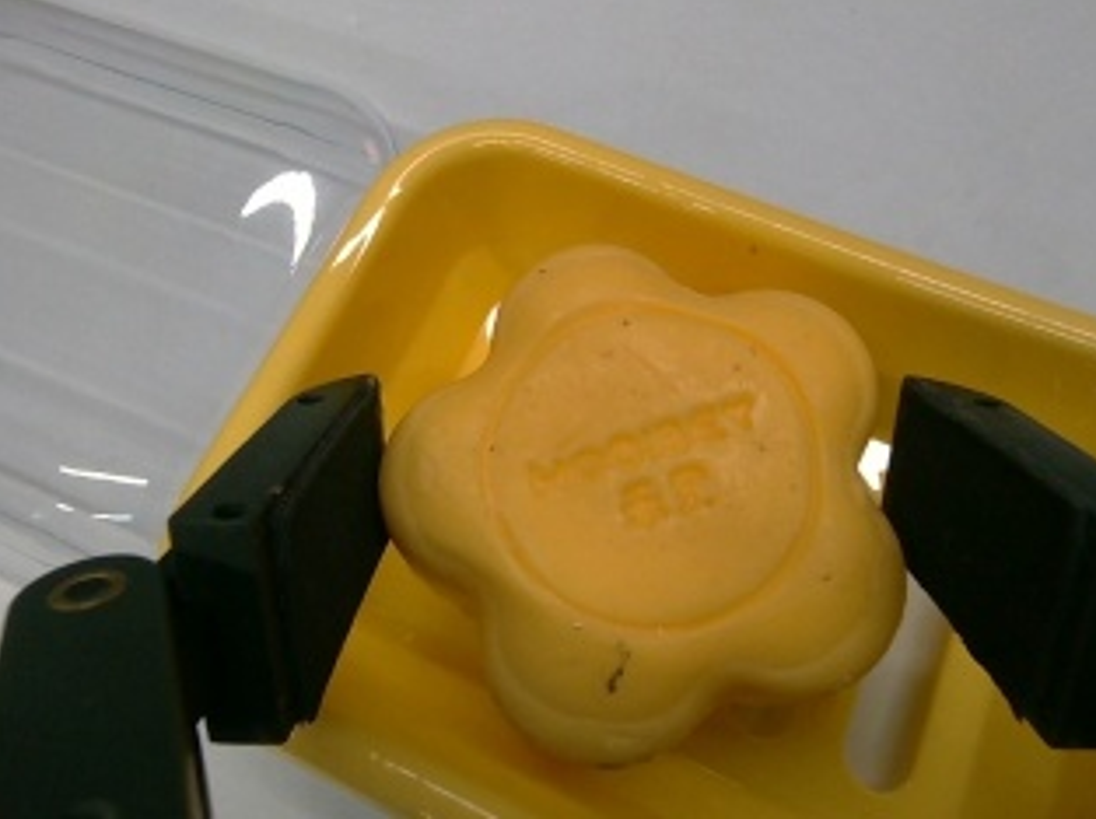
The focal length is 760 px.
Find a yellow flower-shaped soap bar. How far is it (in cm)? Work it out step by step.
Location: (625, 491)
Edge pixels: (424, 570), (868, 408)
Size in pixels = √((868 − 424)² + (570 − 408)²) = 473 px
True size ≈ 4.9 cm
Depth = focal length × true size ÷ size in pixels = 760 × 4.9 ÷ 473 = 7.9 cm
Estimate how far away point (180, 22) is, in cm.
17.1
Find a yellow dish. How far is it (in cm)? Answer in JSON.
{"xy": [505, 190], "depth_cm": 11.8}
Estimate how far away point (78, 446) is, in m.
0.139
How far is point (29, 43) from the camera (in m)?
0.172
